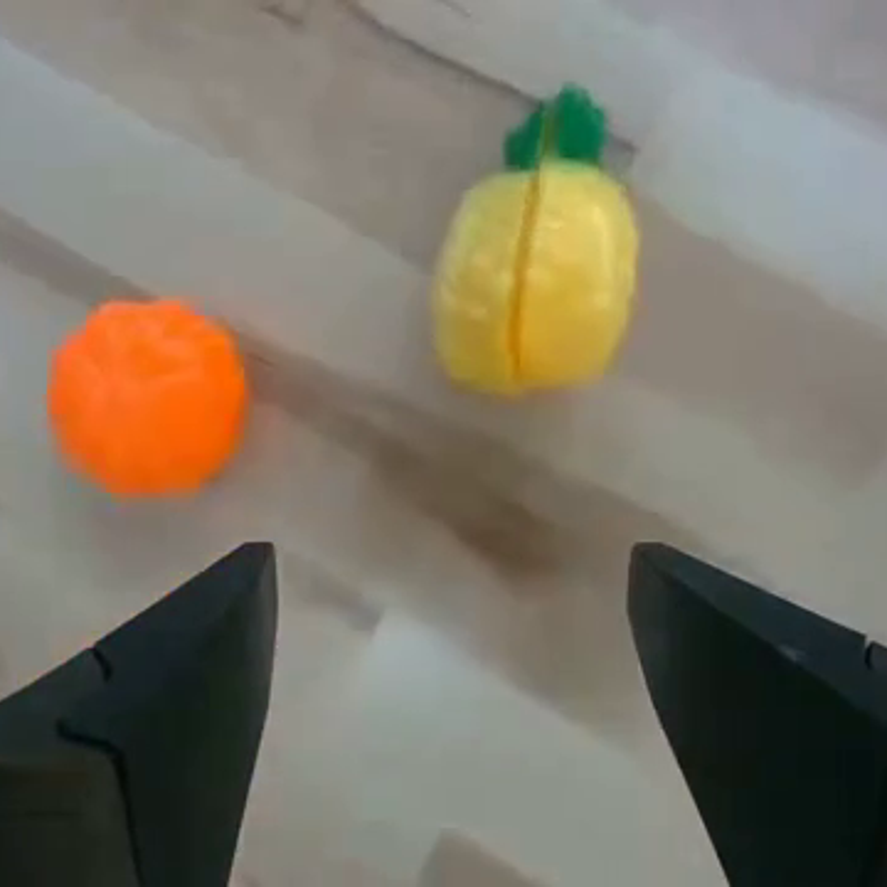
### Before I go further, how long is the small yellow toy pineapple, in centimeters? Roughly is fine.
8

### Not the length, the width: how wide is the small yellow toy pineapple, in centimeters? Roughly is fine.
4

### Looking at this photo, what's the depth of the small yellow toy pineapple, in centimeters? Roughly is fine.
18

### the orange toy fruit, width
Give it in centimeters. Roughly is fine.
5

